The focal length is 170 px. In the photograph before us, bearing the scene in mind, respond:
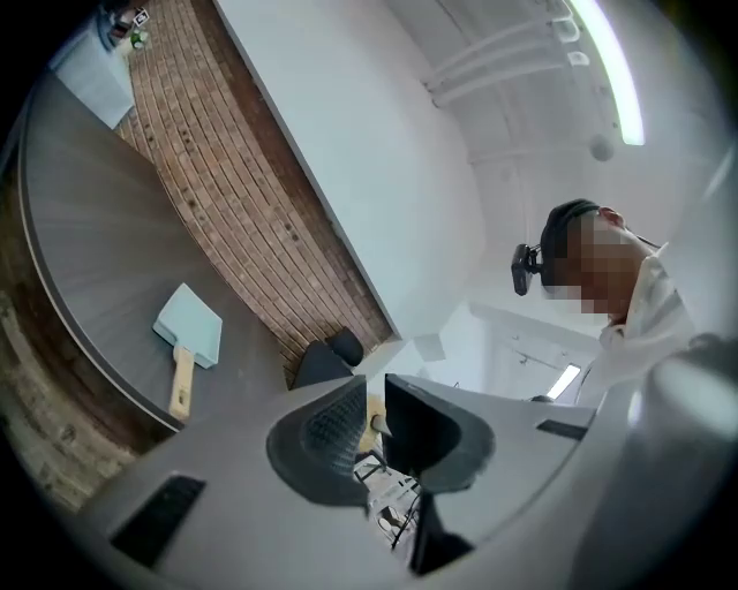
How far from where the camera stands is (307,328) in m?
1.063

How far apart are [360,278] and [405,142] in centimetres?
99.9

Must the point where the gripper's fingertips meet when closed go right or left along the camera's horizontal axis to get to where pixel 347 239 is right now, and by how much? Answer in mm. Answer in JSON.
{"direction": "left", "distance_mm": 145}

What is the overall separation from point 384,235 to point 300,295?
0.628 metres

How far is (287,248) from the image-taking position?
35.06 inches

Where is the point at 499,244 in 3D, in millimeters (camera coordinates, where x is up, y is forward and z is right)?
(597, 1874, 1605)

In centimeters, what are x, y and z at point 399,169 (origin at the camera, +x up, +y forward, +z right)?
(79.4, 98.9, 17.6)

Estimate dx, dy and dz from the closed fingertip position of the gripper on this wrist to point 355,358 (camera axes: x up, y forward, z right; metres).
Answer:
(-0.436, 1.111, -0.129)

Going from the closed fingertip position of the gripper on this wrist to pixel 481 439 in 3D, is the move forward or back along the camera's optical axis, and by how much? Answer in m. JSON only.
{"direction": "back", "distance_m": 0.065}

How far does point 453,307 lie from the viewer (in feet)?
4.726

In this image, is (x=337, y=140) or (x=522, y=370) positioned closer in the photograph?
(x=337, y=140)

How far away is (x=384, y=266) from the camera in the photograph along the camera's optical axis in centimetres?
110.9

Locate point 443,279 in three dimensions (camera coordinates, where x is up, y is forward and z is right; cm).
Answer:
(11.3, 148.4, 63.0)

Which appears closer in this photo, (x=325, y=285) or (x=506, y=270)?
(x=325, y=285)

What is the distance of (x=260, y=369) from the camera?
20.58 inches

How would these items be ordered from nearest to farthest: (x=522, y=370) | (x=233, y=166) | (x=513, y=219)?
(x=233, y=166)
(x=513, y=219)
(x=522, y=370)

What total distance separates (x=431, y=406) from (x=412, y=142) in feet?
4.780

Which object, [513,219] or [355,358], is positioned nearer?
[355,358]

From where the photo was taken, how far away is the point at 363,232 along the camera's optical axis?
972 mm

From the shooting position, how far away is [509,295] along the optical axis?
1.359 m

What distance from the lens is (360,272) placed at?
1.177 m

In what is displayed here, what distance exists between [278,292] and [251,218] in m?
0.421

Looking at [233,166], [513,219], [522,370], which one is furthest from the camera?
[522,370]

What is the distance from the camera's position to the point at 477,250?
1.781m

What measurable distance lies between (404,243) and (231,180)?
3.531ft

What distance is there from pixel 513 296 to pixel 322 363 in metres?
1.665

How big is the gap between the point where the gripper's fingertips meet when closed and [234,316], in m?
0.773
